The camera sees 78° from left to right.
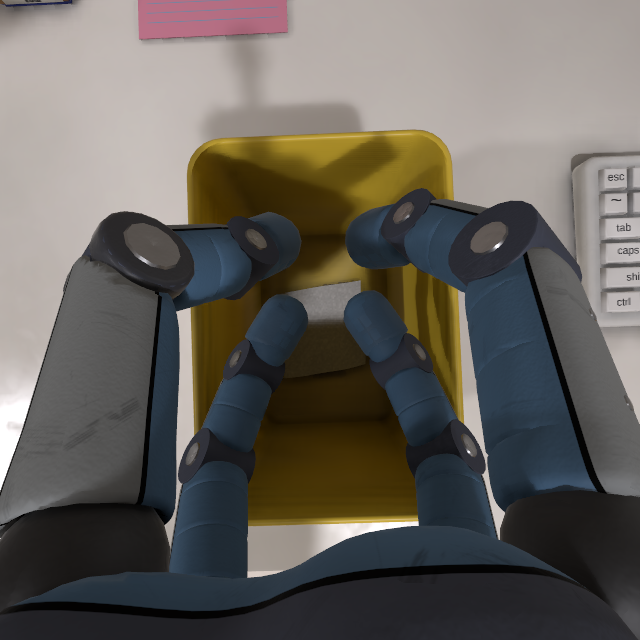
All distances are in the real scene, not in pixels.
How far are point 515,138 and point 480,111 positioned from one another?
0.122 ft

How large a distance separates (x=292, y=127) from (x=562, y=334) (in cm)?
33.2

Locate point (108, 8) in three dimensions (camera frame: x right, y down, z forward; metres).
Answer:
(-0.182, -0.268, 0.341)

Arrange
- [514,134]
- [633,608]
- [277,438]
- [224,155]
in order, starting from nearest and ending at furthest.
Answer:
[633,608] < [224,155] < [277,438] < [514,134]

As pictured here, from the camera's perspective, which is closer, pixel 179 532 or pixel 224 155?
pixel 179 532

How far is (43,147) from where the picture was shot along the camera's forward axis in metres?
0.339

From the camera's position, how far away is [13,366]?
13.16 inches

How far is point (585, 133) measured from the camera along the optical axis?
0.332 m

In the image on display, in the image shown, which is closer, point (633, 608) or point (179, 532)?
point (633, 608)

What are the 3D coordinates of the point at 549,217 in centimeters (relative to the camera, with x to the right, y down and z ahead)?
(19.2, -8.6, 33.1)

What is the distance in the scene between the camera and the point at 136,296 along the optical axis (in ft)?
0.206

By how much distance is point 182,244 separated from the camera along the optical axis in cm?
7.9

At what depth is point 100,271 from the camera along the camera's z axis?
2.53 inches

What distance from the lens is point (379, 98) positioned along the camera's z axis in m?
0.335

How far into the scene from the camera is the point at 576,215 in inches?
12.82

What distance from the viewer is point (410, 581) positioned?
2.8 centimetres

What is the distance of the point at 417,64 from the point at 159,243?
0.349 metres

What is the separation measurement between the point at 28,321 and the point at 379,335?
1.092ft

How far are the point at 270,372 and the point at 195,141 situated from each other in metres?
0.276

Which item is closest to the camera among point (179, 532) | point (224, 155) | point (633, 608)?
point (633, 608)

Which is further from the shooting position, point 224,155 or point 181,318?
point 181,318

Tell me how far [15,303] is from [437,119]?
1.278 feet

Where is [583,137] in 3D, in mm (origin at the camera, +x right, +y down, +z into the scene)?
(221, -153, 332)
